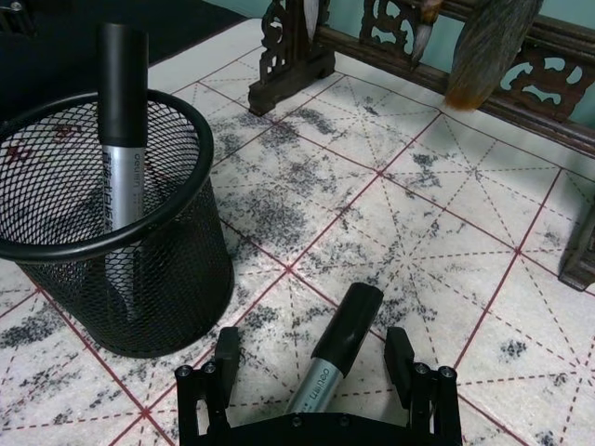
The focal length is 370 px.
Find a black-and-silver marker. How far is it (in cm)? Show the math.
Pixel: (336, 352)
Opposite edges: (318, 344), (353, 361)
Size in the image = √((353 - 318)² + (361 - 344)²) = 39 px
Real size ≈ 1.8 cm
Depth = focal length × real size / size in the image = 370 × 1.8 / 39 = 17.1 cm
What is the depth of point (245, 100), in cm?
31.6
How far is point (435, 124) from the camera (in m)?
0.30
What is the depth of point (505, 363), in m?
0.18
